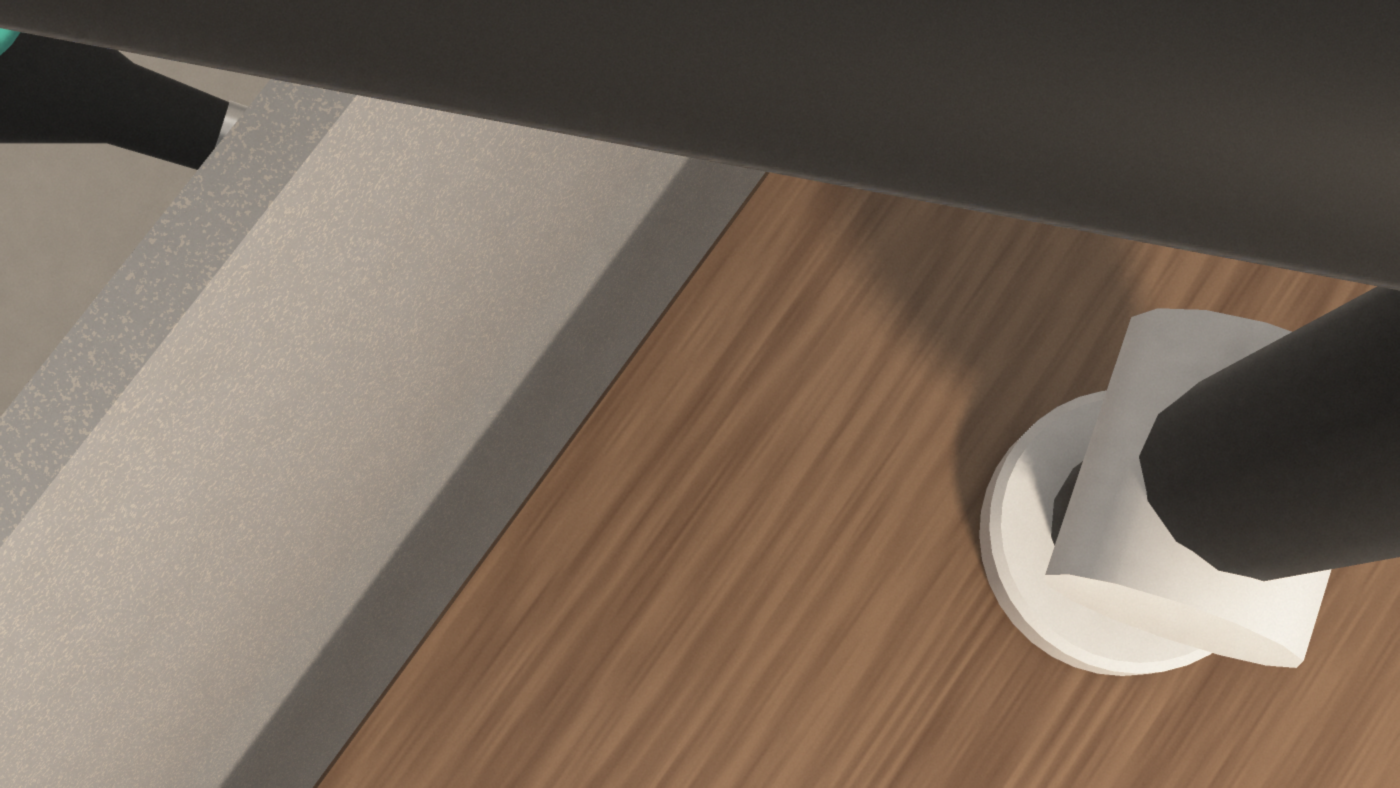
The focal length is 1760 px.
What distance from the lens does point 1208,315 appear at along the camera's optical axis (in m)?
0.569

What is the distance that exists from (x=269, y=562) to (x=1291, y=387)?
1.158ft

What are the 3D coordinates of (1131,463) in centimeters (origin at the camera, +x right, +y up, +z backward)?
(13.9, -2.2, -56.7)

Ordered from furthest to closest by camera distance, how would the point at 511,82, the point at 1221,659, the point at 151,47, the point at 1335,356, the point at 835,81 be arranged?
the point at 1221,659 → the point at 1335,356 → the point at 151,47 → the point at 511,82 → the point at 835,81

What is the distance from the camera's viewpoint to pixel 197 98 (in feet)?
2.168

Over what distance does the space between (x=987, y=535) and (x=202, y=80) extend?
1201mm

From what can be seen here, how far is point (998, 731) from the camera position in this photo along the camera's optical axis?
722 mm

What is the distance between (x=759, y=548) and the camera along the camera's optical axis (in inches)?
29.01

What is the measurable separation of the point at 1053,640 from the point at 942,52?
47.7 centimetres

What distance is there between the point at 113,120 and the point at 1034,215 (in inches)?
18.33

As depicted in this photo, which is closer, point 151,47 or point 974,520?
point 151,47

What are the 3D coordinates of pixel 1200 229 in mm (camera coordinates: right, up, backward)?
(74, 24, -262)

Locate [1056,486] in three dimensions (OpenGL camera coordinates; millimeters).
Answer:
(143, -37, -706)

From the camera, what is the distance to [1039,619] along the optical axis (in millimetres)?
696

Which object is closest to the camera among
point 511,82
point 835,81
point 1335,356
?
point 835,81

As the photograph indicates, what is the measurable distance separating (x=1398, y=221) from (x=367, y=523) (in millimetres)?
521

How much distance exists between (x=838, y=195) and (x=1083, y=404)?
14.2 centimetres

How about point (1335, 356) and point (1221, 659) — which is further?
point (1221, 659)

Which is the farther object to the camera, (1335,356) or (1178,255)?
(1178,255)

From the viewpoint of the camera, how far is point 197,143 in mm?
659

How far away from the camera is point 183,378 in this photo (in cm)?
44.7

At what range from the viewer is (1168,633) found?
0.612 meters

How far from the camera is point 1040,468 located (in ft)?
2.320
